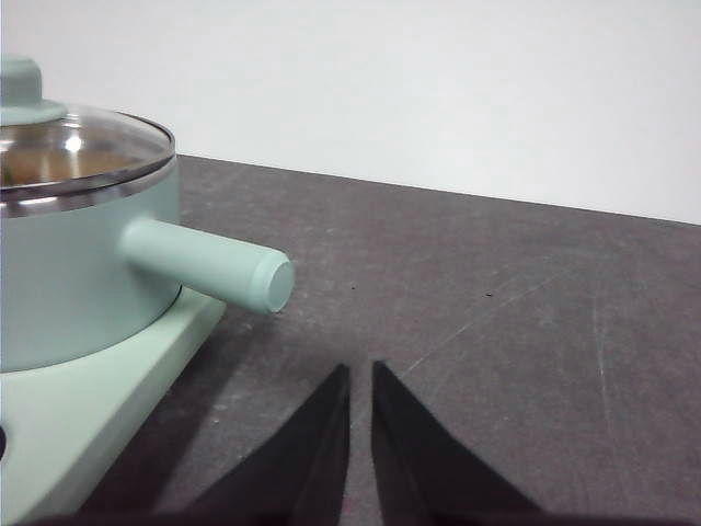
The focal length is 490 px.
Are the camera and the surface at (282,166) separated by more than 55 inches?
No
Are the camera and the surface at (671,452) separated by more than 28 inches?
No
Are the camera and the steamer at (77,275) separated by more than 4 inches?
Yes
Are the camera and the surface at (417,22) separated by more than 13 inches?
Yes
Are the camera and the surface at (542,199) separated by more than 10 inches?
Yes
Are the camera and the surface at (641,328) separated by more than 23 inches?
No
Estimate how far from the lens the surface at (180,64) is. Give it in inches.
27.9 inches
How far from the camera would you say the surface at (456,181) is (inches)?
28.4 inches
